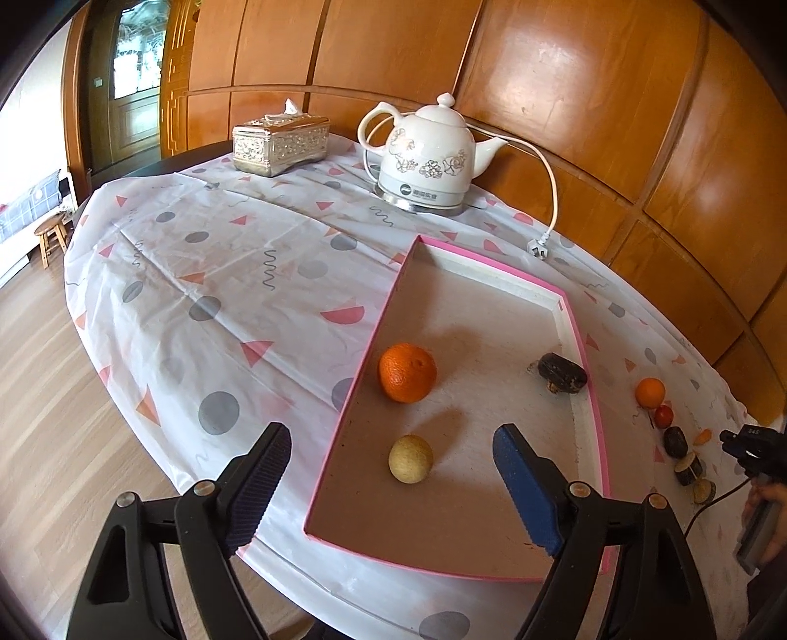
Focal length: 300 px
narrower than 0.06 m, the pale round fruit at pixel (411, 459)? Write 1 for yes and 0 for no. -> 1
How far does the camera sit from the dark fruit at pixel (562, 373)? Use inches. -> 8.5 in
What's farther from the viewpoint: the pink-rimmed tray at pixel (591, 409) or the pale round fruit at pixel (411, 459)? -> the pink-rimmed tray
